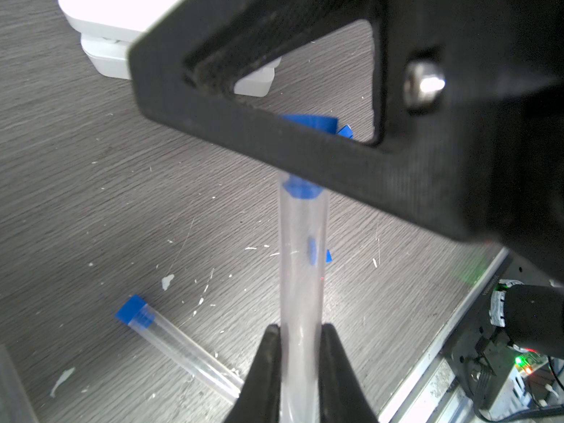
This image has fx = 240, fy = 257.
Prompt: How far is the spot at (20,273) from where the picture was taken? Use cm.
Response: 16.2 centimetres

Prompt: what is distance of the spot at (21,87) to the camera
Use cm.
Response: 18.0 centimetres

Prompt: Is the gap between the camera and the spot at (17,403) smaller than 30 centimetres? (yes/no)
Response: yes

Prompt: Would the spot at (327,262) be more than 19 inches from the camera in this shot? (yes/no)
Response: no

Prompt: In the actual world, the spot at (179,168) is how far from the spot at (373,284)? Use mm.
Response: 207 millimetres

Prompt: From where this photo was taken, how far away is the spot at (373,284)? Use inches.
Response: 9.5 inches

